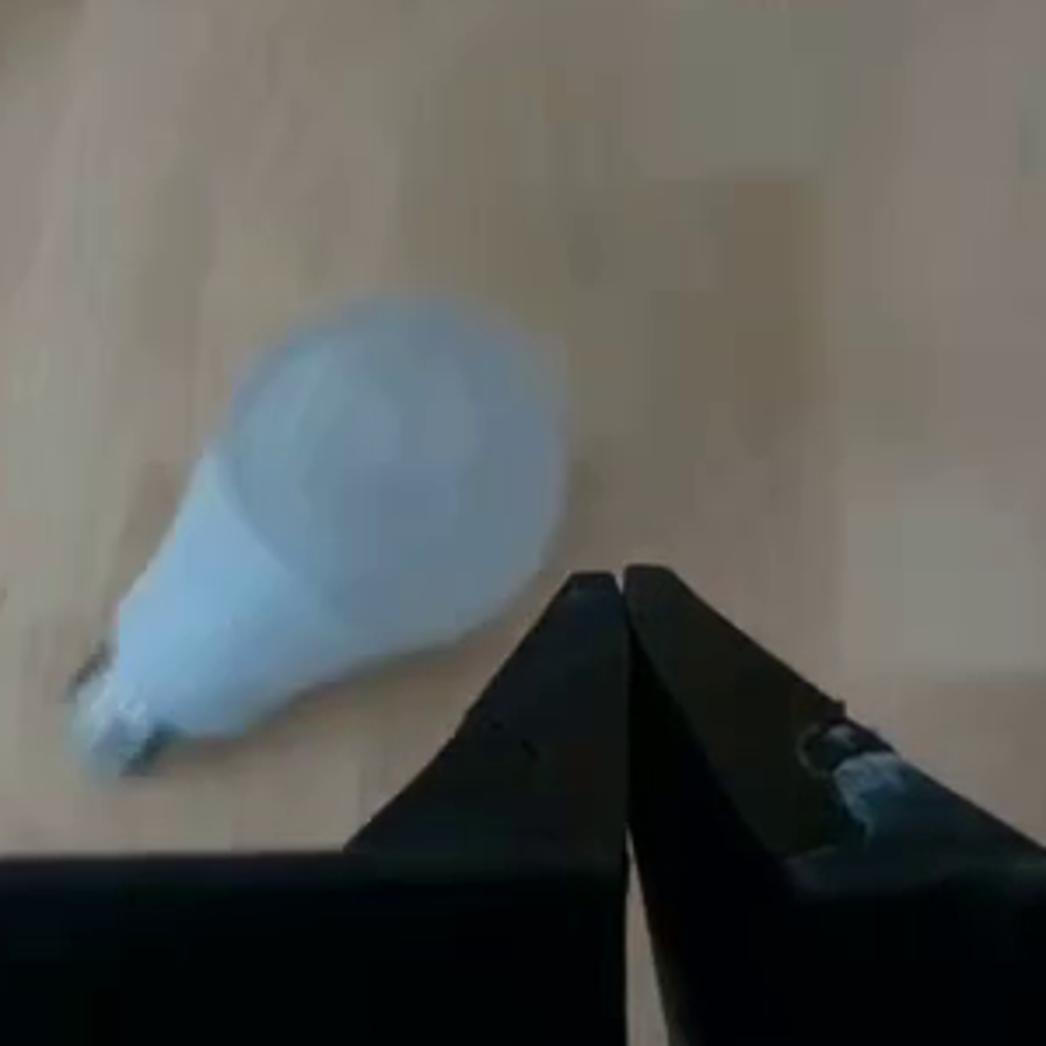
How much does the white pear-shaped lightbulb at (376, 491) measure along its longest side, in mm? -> My estimate is 90 millimeters.
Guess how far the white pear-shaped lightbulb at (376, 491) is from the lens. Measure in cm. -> 21.1 centimeters, roughly.
